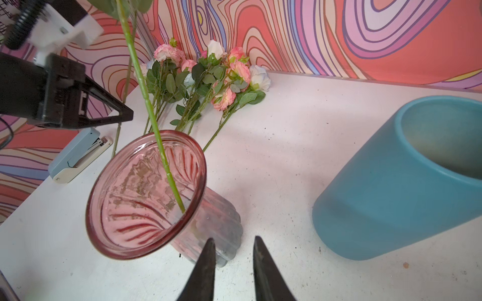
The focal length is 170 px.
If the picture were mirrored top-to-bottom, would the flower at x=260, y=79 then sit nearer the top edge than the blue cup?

No

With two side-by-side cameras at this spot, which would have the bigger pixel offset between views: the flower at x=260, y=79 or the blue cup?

The blue cup

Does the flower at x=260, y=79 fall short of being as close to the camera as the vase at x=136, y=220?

Yes

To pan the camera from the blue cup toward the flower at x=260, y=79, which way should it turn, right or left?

Left

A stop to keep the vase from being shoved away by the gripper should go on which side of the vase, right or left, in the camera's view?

Left

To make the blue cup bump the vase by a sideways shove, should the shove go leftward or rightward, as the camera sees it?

Leftward

